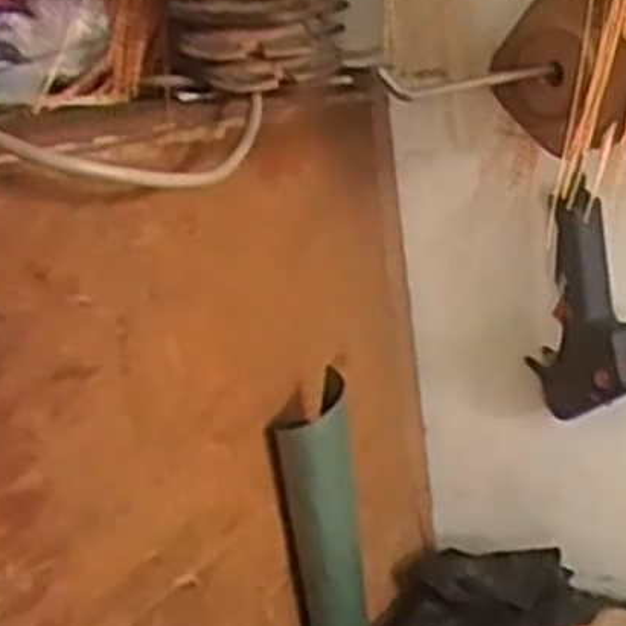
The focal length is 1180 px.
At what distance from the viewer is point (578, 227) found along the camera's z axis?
62.2 centimetres

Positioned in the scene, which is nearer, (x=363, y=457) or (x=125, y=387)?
(x=125, y=387)

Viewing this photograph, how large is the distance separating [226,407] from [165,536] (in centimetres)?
6.7

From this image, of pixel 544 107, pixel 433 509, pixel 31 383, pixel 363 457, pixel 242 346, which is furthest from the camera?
pixel 433 509

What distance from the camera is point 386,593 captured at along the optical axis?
719mm

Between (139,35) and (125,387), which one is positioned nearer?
(125,387)

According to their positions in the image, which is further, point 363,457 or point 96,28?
point 363,457

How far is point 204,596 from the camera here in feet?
1.867

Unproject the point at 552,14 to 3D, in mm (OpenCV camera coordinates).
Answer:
(105, -131, 508)

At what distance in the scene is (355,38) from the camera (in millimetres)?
693

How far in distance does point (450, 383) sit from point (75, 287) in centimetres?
31.7

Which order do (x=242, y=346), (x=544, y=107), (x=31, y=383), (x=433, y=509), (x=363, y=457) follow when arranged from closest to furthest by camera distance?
(x=31, y=383) → (x=544, y=107) → (x=242, y=346) → (x=363, y=457) → (x=433, y=509)

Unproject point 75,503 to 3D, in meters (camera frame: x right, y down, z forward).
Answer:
(-0.095, 0.077, 0.493)

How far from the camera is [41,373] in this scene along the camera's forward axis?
0.473 meters

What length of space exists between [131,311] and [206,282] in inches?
2.05

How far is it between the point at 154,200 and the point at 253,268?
0.253 feet

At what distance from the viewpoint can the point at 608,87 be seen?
502mm

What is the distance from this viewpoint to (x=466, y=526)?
756mm

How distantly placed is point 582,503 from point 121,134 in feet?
1.215

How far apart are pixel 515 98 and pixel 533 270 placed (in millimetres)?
172

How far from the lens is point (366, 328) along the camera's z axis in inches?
26.83

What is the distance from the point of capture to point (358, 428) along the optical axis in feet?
2.201

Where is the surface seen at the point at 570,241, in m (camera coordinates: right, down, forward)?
(0.139, -0.039, 0.630)
